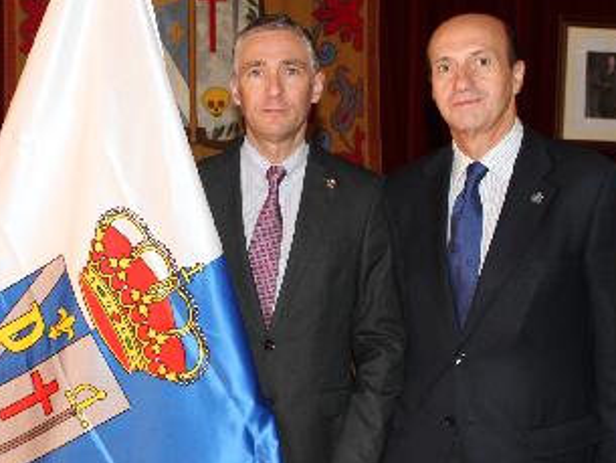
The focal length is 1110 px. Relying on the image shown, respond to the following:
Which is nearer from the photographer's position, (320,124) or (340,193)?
(340,193)

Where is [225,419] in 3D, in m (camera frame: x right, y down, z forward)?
(-0.14, 0.31, 1.82)

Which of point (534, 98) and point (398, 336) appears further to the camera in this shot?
point (534, 98)

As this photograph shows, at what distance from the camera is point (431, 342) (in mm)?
2051

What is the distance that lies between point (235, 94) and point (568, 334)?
0.75 meters

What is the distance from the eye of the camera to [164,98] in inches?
73.3

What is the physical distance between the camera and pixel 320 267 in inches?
79.4

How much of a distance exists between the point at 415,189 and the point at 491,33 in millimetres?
323

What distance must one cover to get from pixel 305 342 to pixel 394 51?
345 cm

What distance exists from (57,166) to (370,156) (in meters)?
3.41

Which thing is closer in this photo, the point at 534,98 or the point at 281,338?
the point at 281,338

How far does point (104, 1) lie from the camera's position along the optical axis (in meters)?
1.86

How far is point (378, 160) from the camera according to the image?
204 inches

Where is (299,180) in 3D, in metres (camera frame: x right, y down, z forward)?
(-0.02, -0.10, 2.11)

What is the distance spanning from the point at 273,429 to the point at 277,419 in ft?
0.56

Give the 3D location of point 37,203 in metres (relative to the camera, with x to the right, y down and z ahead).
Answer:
(-0.45, -0.05, 1.83)

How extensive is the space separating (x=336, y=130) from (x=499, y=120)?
9.98 feet

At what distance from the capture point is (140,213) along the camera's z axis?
72.6 inches

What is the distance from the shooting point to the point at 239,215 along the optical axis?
6.78ft

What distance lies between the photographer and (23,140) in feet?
6.04

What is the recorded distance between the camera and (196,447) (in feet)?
5.96
